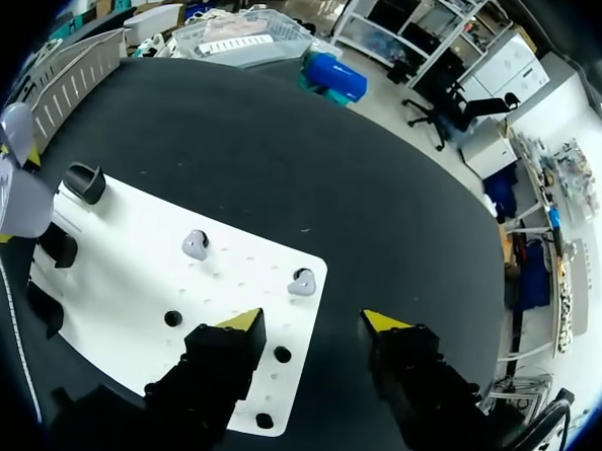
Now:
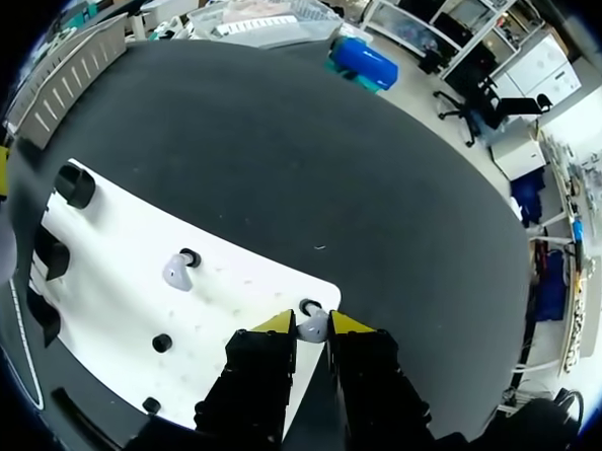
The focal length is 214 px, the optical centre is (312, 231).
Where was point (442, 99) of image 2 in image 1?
[411, 107]
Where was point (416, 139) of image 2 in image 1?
[381, 142]
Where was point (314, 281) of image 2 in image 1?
[305, 256]
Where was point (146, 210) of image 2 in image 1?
[156, 203]
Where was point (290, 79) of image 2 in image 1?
[272, 96]
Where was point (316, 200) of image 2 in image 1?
[301, 192]
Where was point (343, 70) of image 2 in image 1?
[313, 85]
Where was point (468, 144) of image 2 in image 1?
[438, 148]
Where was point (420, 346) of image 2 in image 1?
[403, 315]
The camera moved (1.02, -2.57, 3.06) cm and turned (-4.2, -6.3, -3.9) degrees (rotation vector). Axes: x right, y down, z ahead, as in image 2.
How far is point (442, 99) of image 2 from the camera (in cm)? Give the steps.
Same point in image 1: (411, 107)
Lens distortion: too large to triangulate
Depth by eye ≈ 166.6 cm
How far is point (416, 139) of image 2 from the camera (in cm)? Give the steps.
Same point in image 1: (381, 142)
Lens distortion: too large to triangulate
Depth by eye ≈ 21.1 cm
